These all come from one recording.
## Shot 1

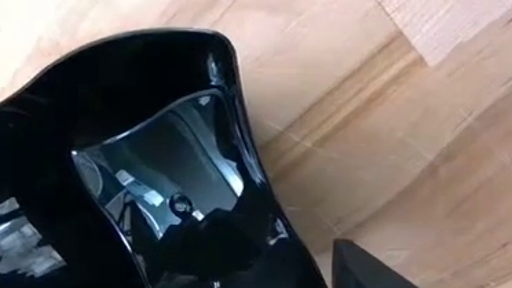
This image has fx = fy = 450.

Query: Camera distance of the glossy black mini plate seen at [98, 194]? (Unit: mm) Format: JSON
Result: {"answer_mm": 129}
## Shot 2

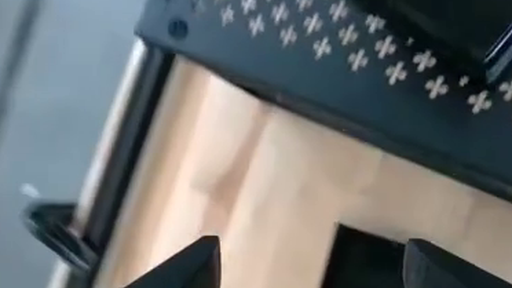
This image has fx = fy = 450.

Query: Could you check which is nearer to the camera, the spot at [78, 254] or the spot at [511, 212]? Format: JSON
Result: {"answer": "spot at [511, 212]"}
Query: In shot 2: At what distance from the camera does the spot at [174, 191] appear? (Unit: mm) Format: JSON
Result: {"answer_mm": 365}
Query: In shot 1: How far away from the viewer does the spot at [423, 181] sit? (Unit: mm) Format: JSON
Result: {"answer_mm": 108}
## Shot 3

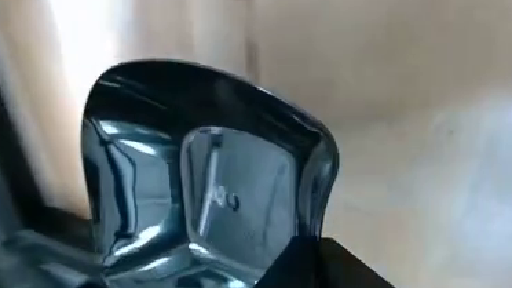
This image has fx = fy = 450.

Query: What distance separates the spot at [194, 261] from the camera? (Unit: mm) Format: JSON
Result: {"answer_mm": 124}
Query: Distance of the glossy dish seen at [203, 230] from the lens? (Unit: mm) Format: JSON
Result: {"answer_mm": 121}
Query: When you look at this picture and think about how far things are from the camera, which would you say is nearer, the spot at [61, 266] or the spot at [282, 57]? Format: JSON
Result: {"answer": "spot at [282, 57]"}
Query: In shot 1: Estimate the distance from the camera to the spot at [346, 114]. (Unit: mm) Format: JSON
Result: {"answer_mm": 109}
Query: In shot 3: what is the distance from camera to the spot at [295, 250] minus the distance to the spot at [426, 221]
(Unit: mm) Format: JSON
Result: {"answer_mm": -38}
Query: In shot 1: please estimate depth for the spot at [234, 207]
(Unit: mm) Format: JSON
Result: {"answer_mm": 117}
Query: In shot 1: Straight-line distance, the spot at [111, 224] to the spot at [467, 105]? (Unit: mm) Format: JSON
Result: {"answer_mm": 101}
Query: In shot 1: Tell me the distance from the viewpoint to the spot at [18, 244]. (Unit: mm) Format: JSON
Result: {"answer_mm": 118}
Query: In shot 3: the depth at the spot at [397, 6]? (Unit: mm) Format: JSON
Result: {"answer_mm": 108}
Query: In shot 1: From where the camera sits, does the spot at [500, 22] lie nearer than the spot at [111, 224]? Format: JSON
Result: {"answer": true}
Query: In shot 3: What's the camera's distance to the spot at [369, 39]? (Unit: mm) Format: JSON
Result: {"answer_mm": 114}
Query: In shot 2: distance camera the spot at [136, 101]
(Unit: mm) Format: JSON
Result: {"answer_mm": 380}
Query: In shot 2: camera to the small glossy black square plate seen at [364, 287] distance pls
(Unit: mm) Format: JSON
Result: {"answer_mm": 284}
